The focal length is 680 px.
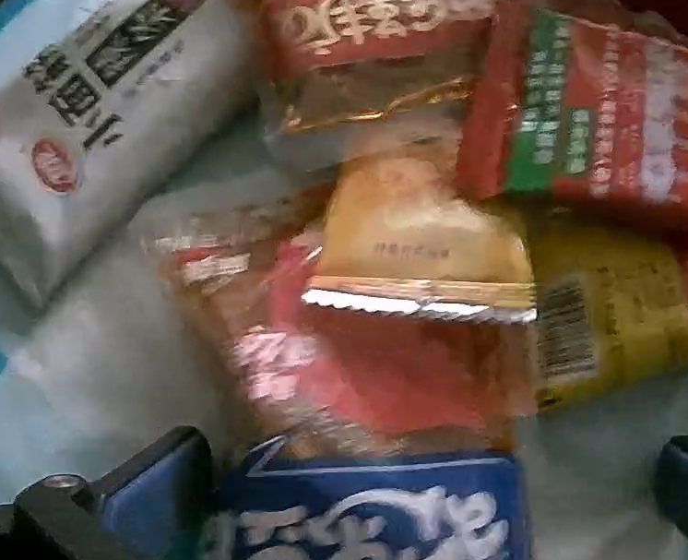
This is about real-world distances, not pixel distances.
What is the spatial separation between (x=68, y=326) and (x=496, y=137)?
118mm

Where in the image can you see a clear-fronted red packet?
(349, 344)

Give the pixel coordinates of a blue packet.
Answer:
(367, 547)

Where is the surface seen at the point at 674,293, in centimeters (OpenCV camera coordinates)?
(7.1, 0.3, 13.7)

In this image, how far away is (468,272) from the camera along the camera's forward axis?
0.446 feet

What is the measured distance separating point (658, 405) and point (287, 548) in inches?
3.61

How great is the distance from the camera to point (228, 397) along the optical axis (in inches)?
5.37

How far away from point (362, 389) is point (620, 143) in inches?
3.05

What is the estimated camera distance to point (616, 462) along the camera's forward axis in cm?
14.3

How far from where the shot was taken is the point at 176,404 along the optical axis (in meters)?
0.161

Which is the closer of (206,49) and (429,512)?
(429,512)

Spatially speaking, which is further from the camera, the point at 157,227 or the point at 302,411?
the point at 157,227

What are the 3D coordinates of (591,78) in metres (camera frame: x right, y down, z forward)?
(0.057, -0.048, 0.150)

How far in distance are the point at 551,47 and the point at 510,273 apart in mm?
61

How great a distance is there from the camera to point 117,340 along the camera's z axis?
0.170 m

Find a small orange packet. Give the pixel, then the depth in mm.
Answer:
(432, 252), 139 mm

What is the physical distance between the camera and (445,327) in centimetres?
13.4

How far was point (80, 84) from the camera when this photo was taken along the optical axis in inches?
7.24

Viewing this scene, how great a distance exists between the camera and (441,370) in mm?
130

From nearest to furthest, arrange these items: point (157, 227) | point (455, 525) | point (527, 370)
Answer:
point (455, 525), point (527, 370), point (157, 227)
